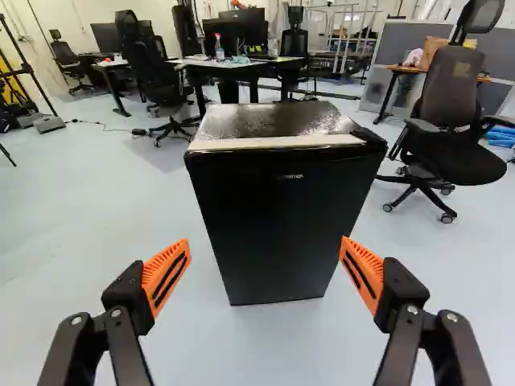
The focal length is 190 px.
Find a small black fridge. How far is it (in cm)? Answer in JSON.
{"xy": [278, 213], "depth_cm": 54.8}
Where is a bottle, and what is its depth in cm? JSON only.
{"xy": [220, 50], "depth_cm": 207.6}
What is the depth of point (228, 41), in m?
2.105
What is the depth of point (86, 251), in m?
1.194
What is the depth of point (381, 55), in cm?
274.0
